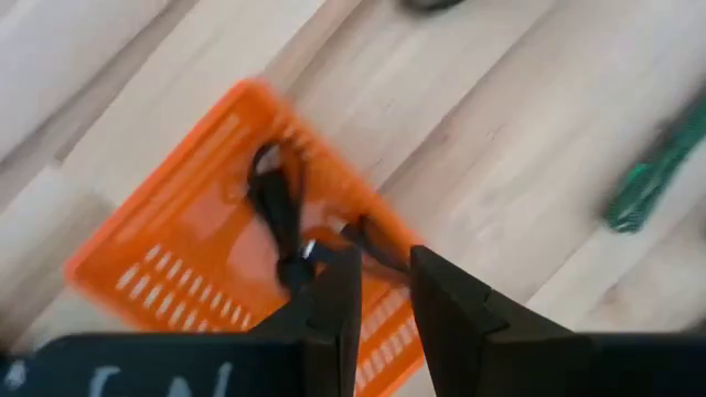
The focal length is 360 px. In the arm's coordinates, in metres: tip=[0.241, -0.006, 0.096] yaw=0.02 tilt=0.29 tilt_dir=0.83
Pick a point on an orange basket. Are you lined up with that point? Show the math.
Orange basket: at (166, 275)
Going straight down, the gripper lands at: (338, 210)
Gap right in the image ≈ -0.093 m
Gap up in the image ≈ -0.028 m
Image right, in the arm's axes = (cos(yaw), sin(yaw)) = (cos(0.02), sin(0.02)) = (1.000, 0.020)
Image up, in the arm's axes = (-sin(yaw), cos(yaw)) = (-0.020, 1.000)
Move = gap right * image right + gap up * image up = -0.093 * (1.000, 0.020) + (-0.028) * (-0.020, 1.000) = (-0.092, -0.030) m
New position = tip + move = (0.241, -0.006) + (-0.092, -0.030) = (0.149, -0.036) m
Length of the move = sqrt((-0.092)^2 + (-0.030)^2) = 0.097 m
Lined up (within 0.02 m)? 0.097 >= 0.02, so no
